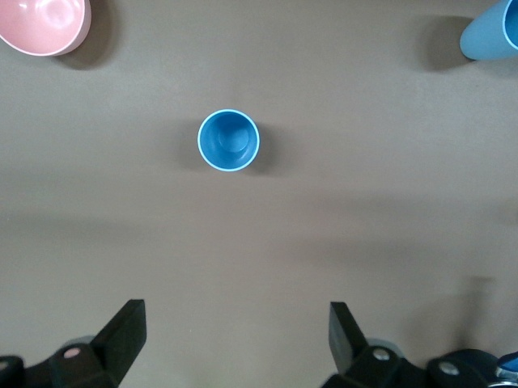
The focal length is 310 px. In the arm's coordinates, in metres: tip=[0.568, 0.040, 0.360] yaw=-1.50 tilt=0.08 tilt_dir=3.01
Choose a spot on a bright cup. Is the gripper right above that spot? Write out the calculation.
Bright cup: pixel (229, 141)
Spot straight below the gripper: (255, 188)
Offset right in the image ≈ -0.042 m
Offset up in the image ≈ 0.079 m
Image right, in the arm's axes = (cos(yaw), sin(yaw)) = (cos(-1.50), sin(-1.50)) = (0.071, -0.997)
Image up, in the arm's axes = (-sin(yaw), cos(yaw)) = (0.997, 0.071)
Move = offset right * image right + offset up * image up = -0.042 * (0.071, -0.997) + 0.079 * (0.997, 0.071) = (0.076, 0.047) m
Target = tip + move = (0.568, 0.040) + (0.076, 0.047) = (0.644, 0.087) m
Length of the move = sqrt(0.076^2 + 0.047^2) = 0.089 m
Lined up (within 0.02 m)? 0.089 >= 0.02, so no
